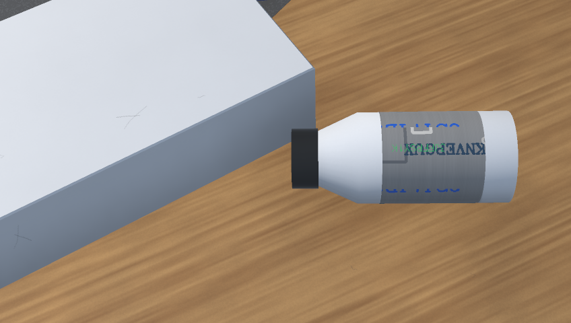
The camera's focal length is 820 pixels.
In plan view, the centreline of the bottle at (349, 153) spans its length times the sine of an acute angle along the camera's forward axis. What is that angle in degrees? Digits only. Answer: 1
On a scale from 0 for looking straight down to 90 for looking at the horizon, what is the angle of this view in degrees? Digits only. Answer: 36
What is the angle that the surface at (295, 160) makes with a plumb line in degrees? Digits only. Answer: 51
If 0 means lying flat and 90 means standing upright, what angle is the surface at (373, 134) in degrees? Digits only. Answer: 7
